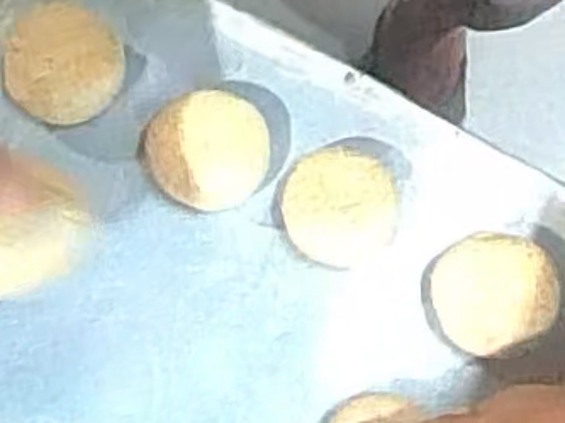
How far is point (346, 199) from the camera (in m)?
0.402
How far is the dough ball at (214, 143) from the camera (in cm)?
42.7
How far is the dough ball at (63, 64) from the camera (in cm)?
43.7
